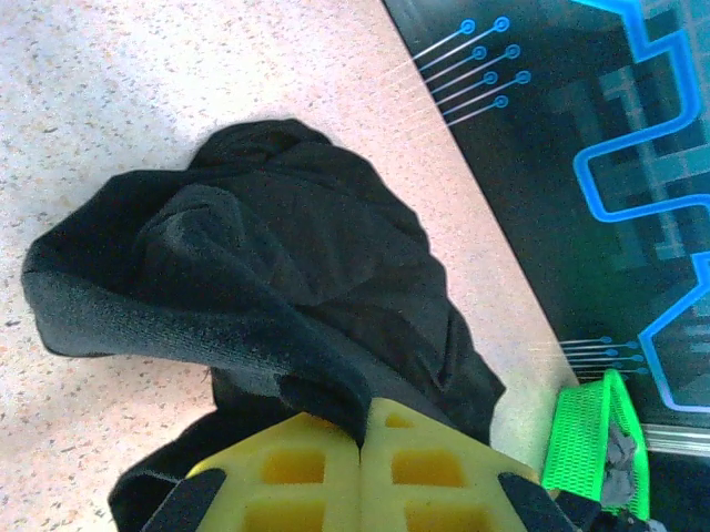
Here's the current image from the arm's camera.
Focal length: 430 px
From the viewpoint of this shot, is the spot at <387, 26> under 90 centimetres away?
yep
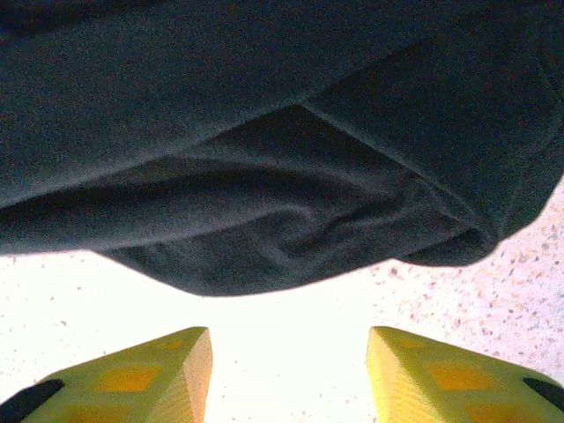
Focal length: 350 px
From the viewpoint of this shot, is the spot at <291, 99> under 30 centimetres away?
yep
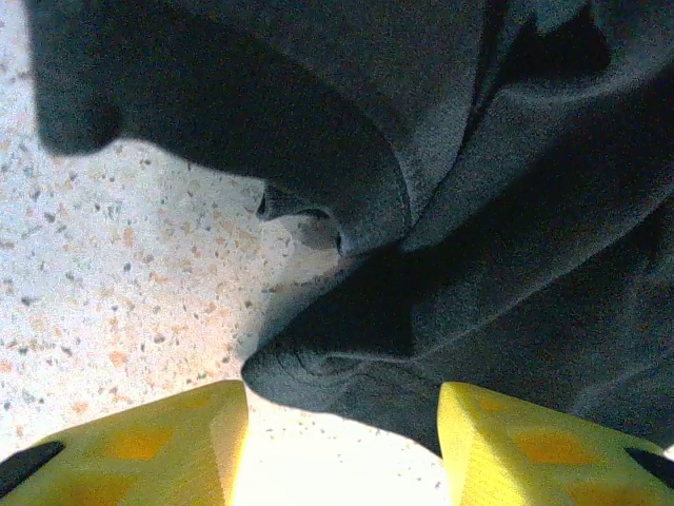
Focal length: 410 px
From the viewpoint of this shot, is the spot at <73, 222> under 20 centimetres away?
yep
